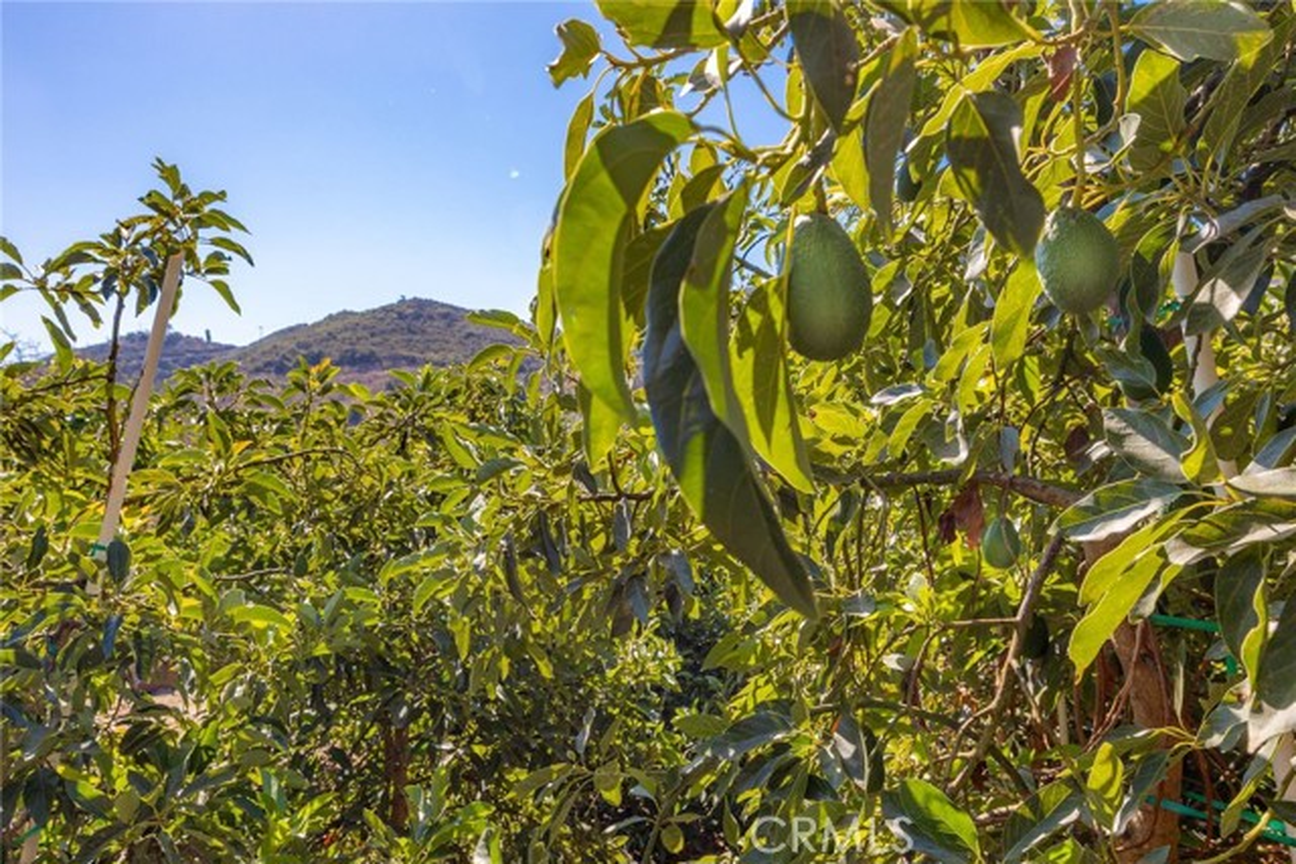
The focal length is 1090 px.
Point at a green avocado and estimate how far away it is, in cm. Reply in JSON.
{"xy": [827, 290], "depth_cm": 69.8}
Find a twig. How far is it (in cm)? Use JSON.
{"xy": [1011, 658], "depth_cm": 133.3}
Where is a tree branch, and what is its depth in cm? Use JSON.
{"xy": [979, 478], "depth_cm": 139.0}
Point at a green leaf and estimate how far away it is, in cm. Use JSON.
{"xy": [709, 438], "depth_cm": 57.1}
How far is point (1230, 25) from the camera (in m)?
0.741
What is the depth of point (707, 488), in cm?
57.1
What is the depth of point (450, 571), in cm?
163.2
